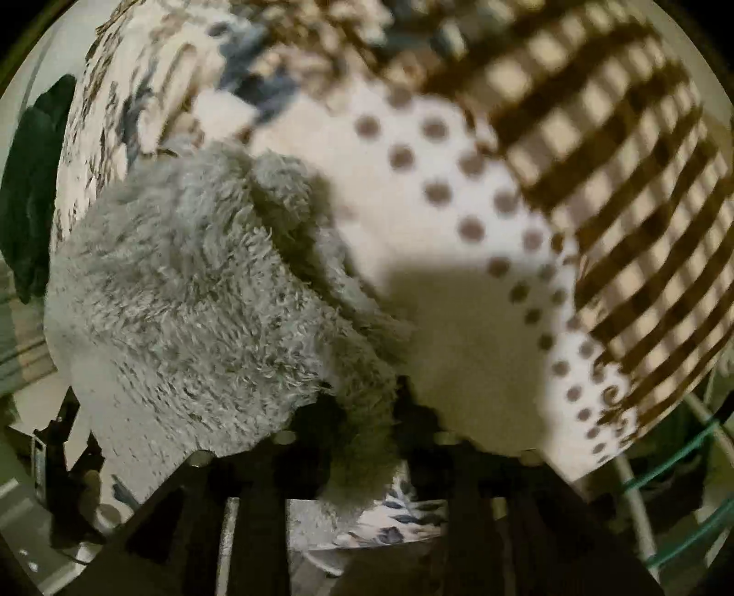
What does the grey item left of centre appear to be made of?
It appears to be made of soft, fluffy fabric.
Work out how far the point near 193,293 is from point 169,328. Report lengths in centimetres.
2.1 centimeters
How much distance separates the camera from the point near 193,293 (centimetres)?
9.5 centimeters
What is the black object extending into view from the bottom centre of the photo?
The jaws of a gripper
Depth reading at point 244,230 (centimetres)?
8.9 centimeters
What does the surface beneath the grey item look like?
It is a cream surface covered in printed fabric with brown checks, polka dots and floral patterns.
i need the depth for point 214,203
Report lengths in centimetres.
8.5 centimeters
